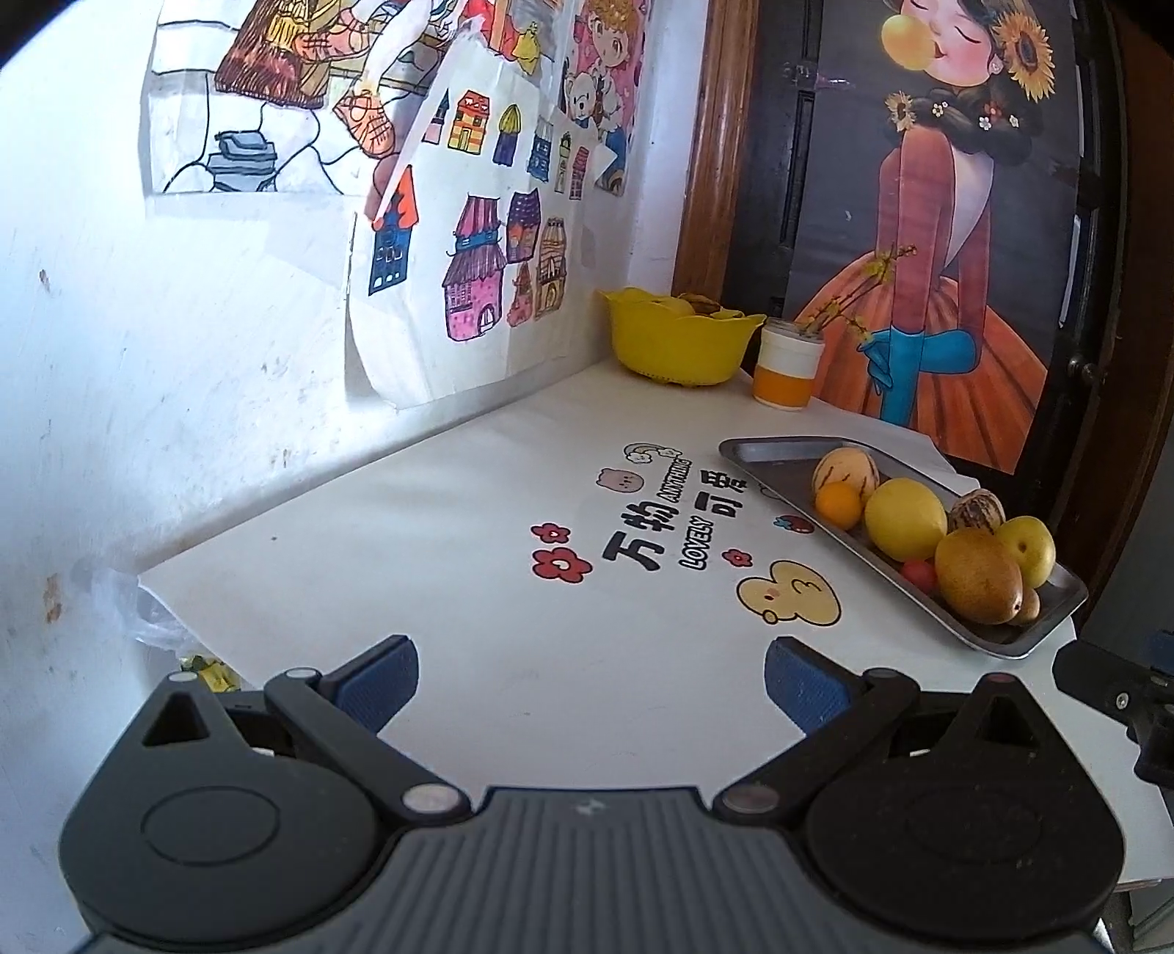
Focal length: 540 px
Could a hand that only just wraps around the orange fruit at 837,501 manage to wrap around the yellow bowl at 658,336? no
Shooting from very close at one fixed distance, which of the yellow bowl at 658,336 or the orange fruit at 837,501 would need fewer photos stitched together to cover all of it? the orange fruit
